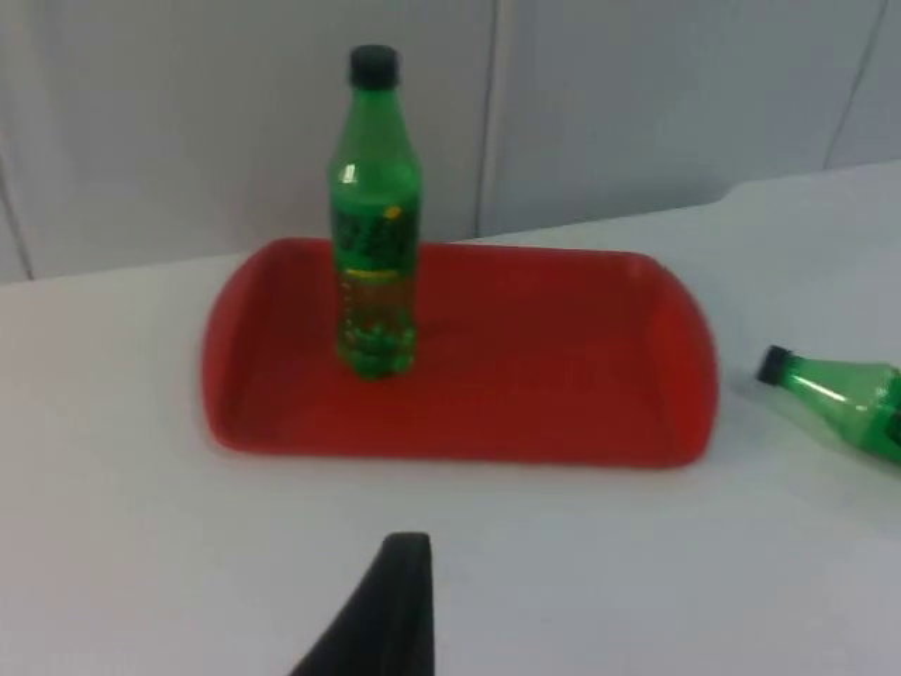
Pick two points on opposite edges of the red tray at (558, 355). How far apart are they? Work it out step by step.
Actual size ≈ 38.1 cm
Opposite edges: (206, 343), (714, 361)
Size in the image = √((714 - 206)² + (361 - 343)²) = 508 px
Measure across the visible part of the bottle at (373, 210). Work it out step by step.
Actual size ≈ 5.6 cm
Opposite edges: (333, 213), (419, 208)
Size in the image = √((419 - 333)² + (213 - 208)²) = 86 px
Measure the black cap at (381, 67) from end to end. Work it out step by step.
Actual size ≈ 2.8 cm
Opposite edges: (351, 67), (399, 67)
Size in the image = 399 - 351 = 48 px
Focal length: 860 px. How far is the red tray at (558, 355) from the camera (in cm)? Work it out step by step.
Distance = focal length × actual size / size in the image = 860 × 38.1 / 508 = 64.5 cm
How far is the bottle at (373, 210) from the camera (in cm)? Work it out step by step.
Distance = focal length × actual size / size in the image = 860 × 5.6 / 86 = 56.0 cm
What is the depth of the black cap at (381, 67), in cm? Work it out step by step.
Distance = focal length × actual size / size in the image = 860 × 2.8 / 48 = 50.2 cm
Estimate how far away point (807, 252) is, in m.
0.833
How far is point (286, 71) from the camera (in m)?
0.687
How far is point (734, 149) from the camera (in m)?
0.897
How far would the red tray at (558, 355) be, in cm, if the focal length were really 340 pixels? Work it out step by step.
Distance = focal length × actual size / size in the image = 340 × 38.1 / 508 = 25.5 cm
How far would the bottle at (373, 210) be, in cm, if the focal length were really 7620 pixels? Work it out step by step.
Distance = focal length × actual size / size in the image = 7620 × 5.6 / 86 = 496.2 cm
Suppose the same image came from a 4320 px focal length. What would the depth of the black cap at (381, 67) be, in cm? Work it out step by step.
Distance = focal length × actual size / size in the image = 4320 × 2.8 / 48 = 252.0 cm
